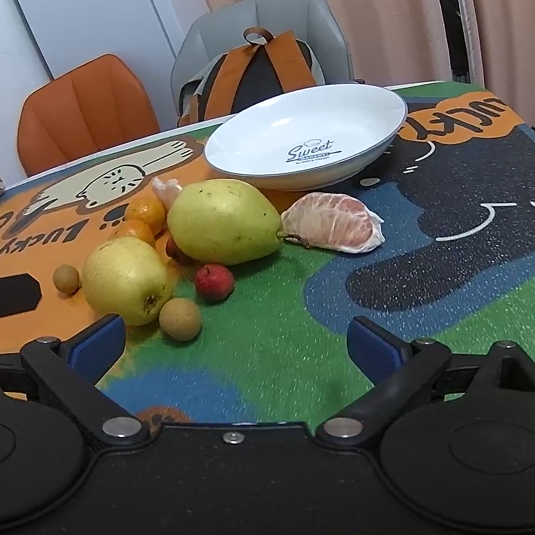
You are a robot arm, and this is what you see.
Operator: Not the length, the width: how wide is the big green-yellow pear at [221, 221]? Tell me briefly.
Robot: Around 0.08 metres across.
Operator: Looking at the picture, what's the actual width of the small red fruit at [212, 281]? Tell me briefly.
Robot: roughly 0.03 metres
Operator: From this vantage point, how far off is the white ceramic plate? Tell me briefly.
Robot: Depth: 0.40 metres.
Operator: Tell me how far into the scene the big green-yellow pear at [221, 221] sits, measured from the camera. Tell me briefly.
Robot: Roughly 0.25 metres.
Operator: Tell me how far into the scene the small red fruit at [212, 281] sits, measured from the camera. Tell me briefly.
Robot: The camera is 0.25 metres from the small red fruit at [212, 281].
